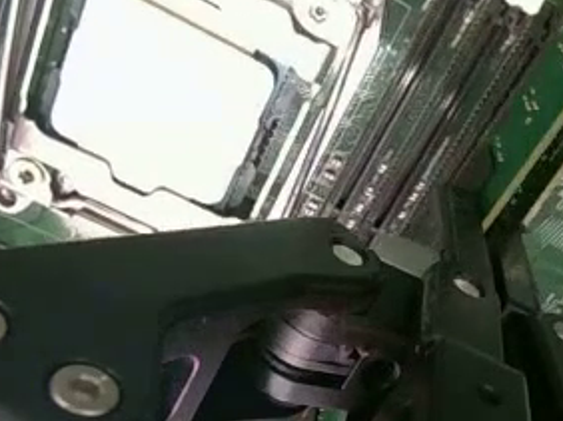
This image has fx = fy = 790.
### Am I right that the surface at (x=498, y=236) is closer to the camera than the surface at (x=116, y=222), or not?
Yes

